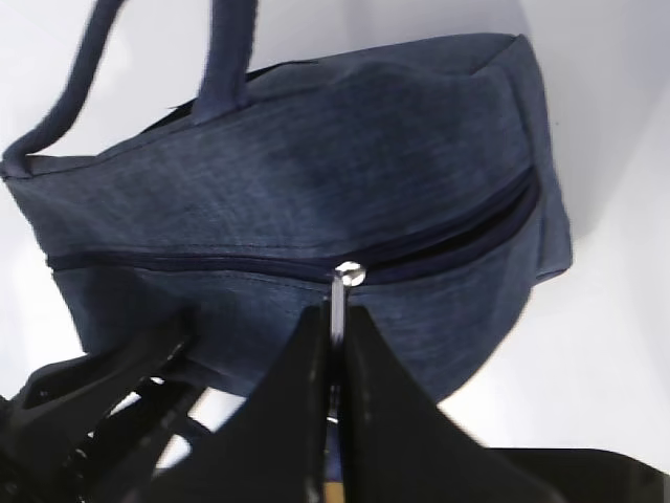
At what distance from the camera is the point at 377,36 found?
316 mm

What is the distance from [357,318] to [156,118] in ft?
1.178

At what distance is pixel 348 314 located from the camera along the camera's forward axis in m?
0.110

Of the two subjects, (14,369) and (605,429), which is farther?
(14,369)

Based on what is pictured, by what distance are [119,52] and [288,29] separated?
16.1 centimetres

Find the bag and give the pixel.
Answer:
(313, 189)

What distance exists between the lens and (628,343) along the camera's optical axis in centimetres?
29.5

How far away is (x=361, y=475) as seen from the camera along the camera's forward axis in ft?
0.206

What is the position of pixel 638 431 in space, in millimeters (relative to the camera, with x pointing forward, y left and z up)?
(303, -176, -116)

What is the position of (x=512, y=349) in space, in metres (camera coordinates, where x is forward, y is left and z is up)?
(0.327, -0.111, -0.074)

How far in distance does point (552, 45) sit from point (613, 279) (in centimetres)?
13.3

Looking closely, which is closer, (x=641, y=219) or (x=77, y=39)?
(x=641, y=219)

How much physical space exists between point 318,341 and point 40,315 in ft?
1.880

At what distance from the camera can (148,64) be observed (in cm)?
40.6

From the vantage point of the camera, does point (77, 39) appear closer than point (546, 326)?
No

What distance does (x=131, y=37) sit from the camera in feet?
1.336

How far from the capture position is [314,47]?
337mm

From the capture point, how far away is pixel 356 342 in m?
0.097
